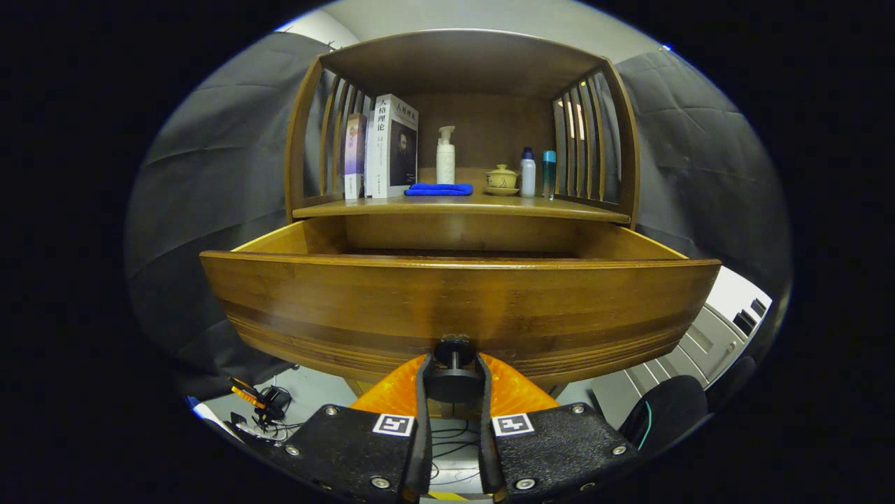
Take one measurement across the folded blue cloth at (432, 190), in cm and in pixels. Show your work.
Actual size ≈ 14.4 cm
Edge pixels: (406, 190), (473, 190)
Size in the image = 473 - 406 = 67 px
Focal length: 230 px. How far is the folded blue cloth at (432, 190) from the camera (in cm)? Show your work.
Depth = focal length · actual size / size in the image = 230 · 14.4 / 67 = 49.4 cm
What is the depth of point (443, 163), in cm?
48.4
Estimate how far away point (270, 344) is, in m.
0.16
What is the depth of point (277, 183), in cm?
68.9
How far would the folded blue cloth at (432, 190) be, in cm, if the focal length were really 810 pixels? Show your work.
Depth = focal length · actual size / size in the image = 810 · 14.4 / 67 = 174.1 cm
